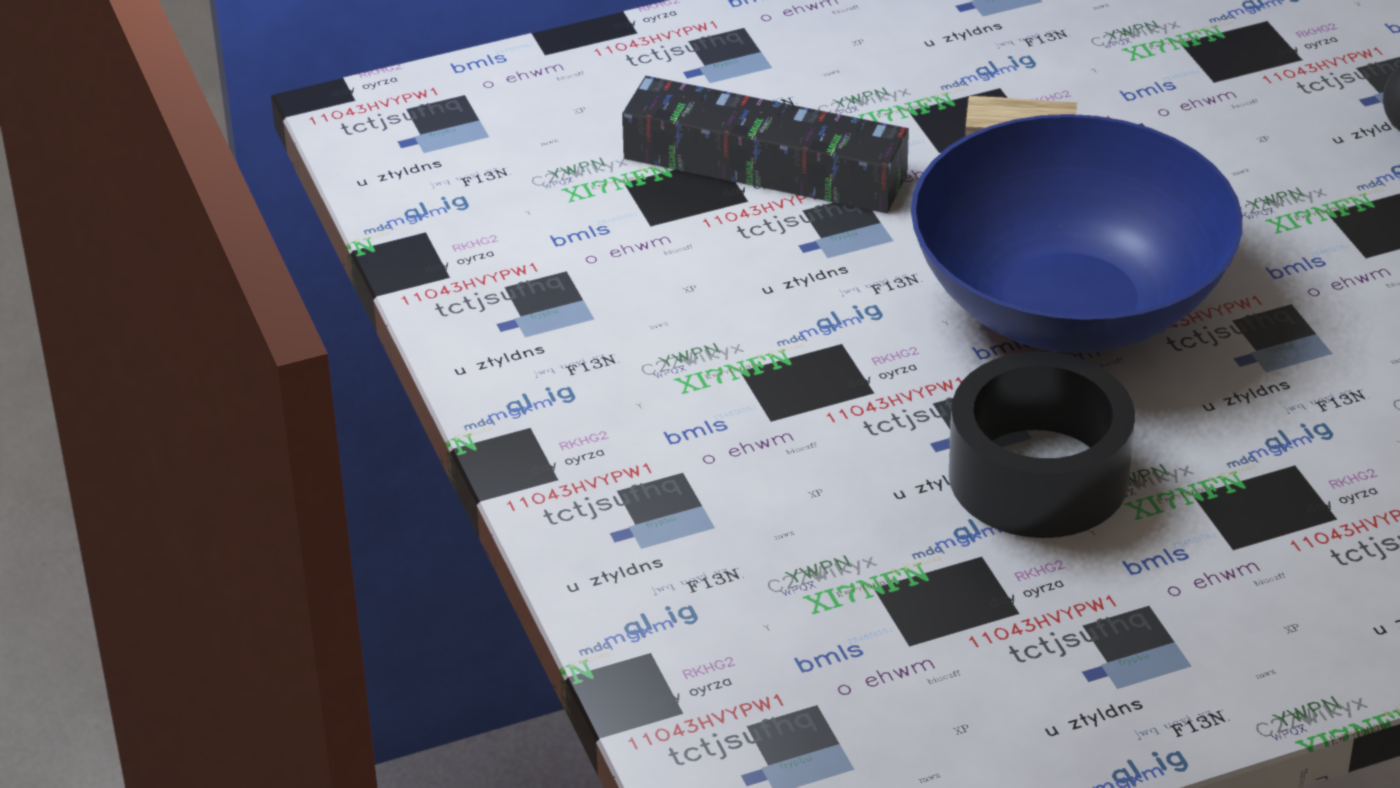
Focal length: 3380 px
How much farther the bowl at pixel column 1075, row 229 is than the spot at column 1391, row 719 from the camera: 0.29 m.
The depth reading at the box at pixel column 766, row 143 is 2.05 m.
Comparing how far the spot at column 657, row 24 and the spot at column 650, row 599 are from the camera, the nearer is the spot at column 650, row 599.
